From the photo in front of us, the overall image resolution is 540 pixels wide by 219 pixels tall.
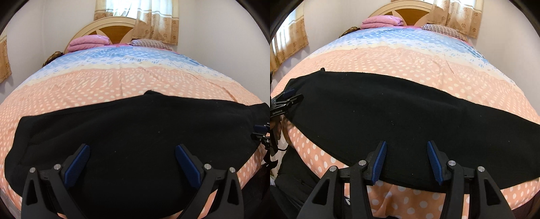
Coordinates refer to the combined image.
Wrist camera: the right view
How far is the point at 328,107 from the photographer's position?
13.8 centimetres

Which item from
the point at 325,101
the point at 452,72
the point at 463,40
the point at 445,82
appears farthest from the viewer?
the point at 463,40

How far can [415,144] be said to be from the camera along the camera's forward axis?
0.376 feet

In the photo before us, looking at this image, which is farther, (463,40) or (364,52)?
(463,40)

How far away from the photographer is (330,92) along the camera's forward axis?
6.06 inches

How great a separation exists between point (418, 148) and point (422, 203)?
0.07 metres

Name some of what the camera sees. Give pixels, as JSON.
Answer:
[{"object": "long band", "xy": [405, 109]}, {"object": "dark garment", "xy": [292, 175]}]

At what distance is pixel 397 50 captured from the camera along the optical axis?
1.038 feet

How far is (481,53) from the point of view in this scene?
3.992 feet

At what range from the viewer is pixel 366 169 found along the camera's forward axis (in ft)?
0.22

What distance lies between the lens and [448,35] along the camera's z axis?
0.96m

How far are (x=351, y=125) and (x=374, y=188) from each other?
0.09 m

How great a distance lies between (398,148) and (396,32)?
908 mm

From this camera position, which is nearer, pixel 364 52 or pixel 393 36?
pixel 364 52

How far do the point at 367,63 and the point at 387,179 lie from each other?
259mm

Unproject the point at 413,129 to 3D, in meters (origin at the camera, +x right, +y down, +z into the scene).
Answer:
(0.009, 0.016, 0.122)

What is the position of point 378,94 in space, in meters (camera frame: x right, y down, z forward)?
(-0.040, -0.032, 0.147)

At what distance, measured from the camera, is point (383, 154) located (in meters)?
0.10
